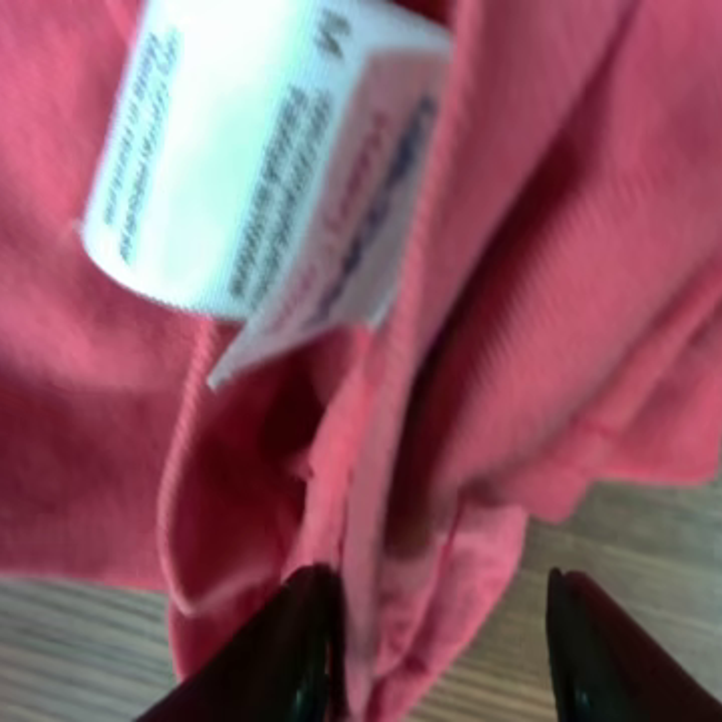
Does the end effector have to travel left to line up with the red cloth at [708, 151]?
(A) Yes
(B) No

B

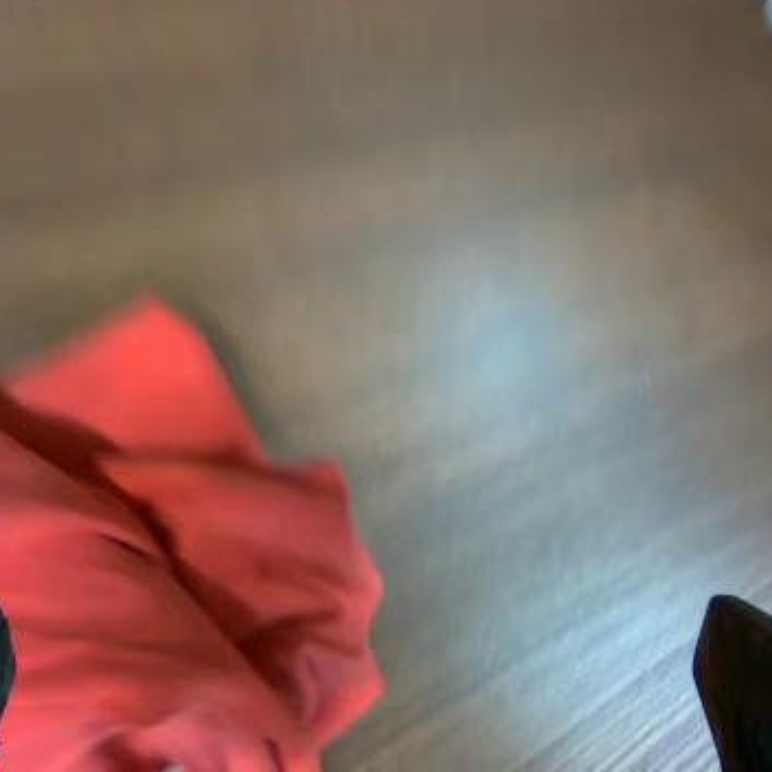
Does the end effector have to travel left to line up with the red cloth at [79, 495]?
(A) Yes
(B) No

A

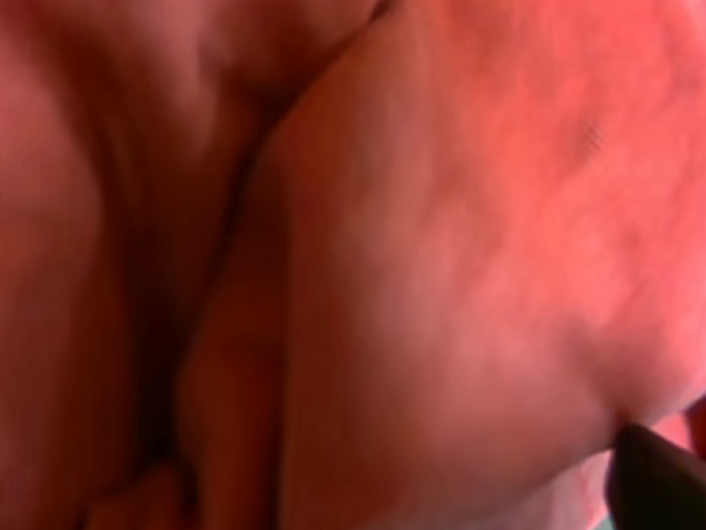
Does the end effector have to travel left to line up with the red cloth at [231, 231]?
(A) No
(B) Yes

B

